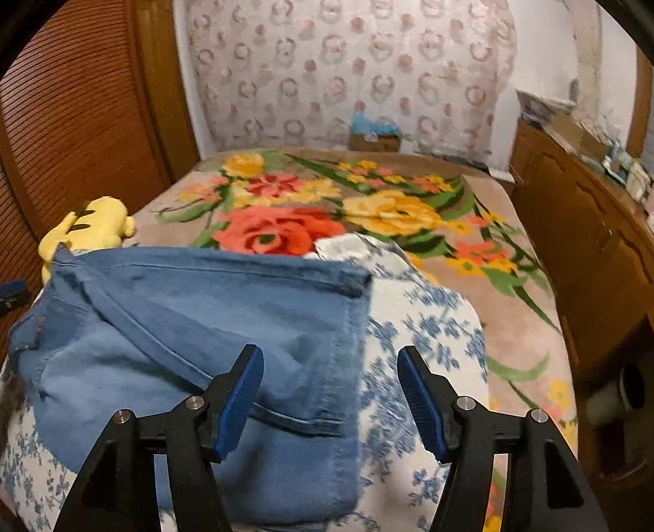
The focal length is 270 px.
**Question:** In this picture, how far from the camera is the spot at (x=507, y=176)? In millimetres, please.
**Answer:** About 1511mm from the camera.

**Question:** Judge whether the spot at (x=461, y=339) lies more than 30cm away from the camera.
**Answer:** No.

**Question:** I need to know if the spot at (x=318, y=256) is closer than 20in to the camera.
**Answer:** No.

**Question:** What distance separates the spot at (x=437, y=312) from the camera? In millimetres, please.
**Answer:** 245mm or so.

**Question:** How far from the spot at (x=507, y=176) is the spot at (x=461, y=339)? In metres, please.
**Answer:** I'd say 1.85m.

